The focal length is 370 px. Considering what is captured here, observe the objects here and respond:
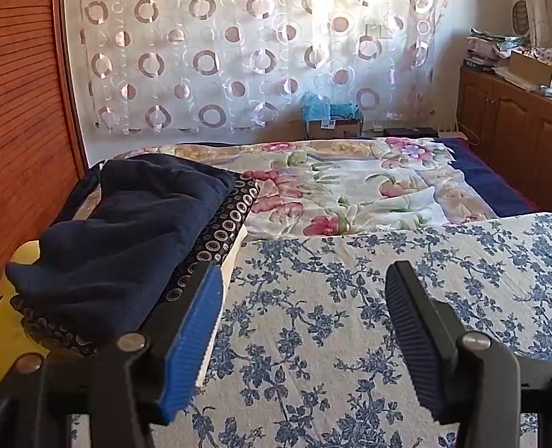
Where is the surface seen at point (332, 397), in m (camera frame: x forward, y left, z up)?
(0.286, -0.044, -0.147)

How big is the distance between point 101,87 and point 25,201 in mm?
1325

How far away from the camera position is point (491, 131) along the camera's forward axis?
1.802m

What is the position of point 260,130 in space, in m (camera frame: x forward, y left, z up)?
(2.117, 0.092, 0.543)

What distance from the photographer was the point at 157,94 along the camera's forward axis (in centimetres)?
196.3

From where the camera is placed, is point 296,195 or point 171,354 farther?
point 296,195

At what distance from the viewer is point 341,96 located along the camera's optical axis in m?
2.037

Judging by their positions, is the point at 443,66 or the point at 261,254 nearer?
the point at 261,254

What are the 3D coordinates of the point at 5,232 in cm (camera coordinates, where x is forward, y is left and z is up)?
(75.4, 68.4, -4.7)

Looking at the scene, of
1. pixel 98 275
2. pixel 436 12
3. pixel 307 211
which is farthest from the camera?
pixel 436 12

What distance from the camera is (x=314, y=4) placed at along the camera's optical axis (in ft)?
5.761

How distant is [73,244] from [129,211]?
0.067 metres

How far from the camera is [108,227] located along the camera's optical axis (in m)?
0.326

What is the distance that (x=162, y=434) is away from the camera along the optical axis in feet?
0.852

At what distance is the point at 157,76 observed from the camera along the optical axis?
6.263 feet

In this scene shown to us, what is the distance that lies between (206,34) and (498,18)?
184.7cm

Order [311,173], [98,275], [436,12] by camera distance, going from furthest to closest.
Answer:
[436,12] > [311,173] > [98,275]

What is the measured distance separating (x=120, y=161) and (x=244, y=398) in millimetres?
317

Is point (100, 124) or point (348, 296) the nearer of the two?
point (348, 296)

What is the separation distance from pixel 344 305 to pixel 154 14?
195.7 centimetres

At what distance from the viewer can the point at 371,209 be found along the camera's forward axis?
40.34 inches

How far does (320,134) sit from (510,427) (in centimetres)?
197.0

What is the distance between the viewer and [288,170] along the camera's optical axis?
1.286 metres
